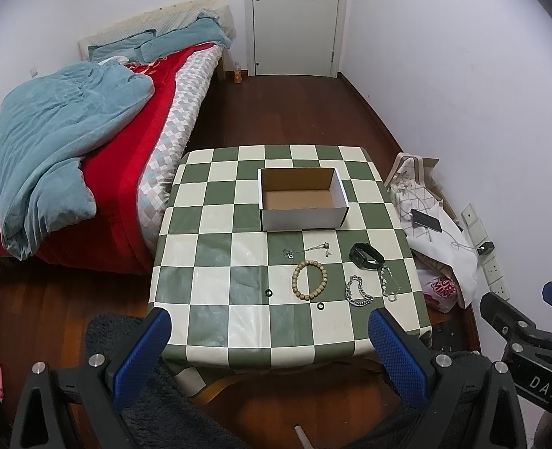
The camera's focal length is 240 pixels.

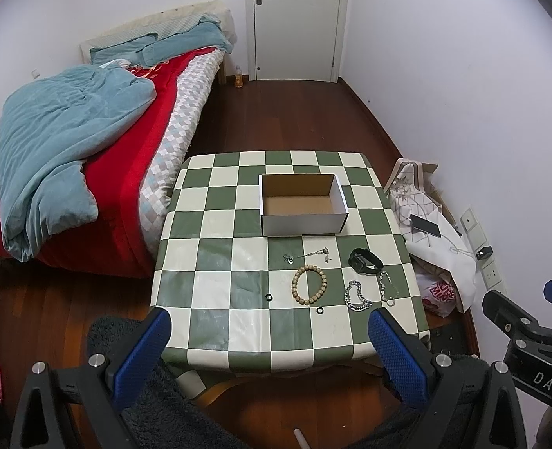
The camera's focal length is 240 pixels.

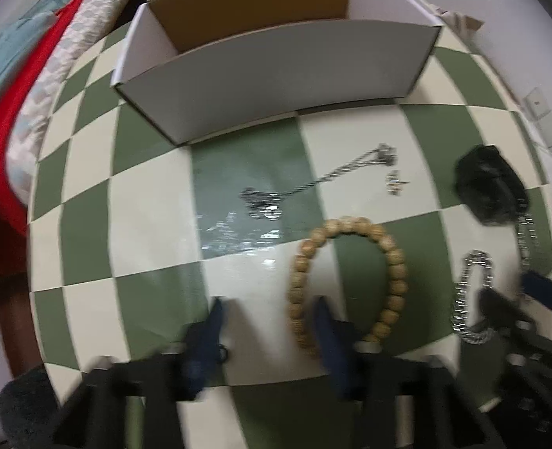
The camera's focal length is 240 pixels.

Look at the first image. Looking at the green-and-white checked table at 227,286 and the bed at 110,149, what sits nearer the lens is the green-and-white checked table.
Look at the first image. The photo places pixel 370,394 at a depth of 65.4 centimeters.
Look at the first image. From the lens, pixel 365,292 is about 44.0 centimeters away.
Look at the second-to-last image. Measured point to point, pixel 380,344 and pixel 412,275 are 46.4 centimeters apart.
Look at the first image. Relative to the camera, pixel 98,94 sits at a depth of 66.9 centimeters.
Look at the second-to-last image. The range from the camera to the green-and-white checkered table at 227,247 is 50.5 centimeters.
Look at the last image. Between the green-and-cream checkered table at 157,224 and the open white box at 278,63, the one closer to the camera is the open white box.
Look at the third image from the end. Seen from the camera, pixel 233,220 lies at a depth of 53.4 centimeters.
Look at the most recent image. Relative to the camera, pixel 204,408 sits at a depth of 11.9 centimeters.
